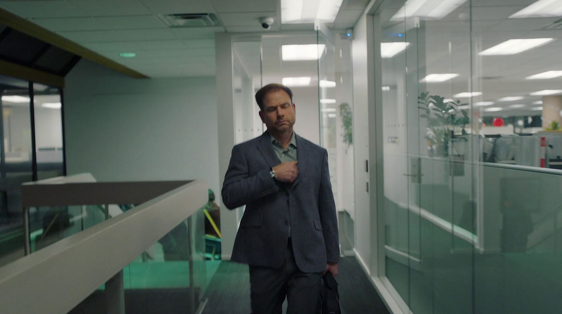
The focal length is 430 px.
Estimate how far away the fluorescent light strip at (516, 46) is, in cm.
157.6
